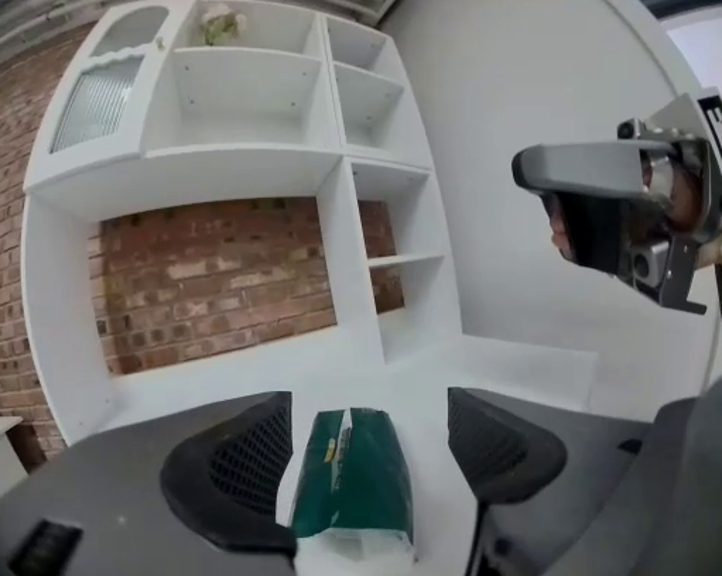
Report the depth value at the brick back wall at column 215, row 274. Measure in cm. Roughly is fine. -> 58 centimeters.
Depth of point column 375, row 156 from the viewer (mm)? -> 476 millimeters.
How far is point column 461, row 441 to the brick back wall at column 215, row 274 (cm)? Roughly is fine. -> 71 centimeters.
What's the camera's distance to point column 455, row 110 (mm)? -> 715 millimeters.
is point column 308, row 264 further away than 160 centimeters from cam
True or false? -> False.
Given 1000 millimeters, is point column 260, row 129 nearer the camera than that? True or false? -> True.
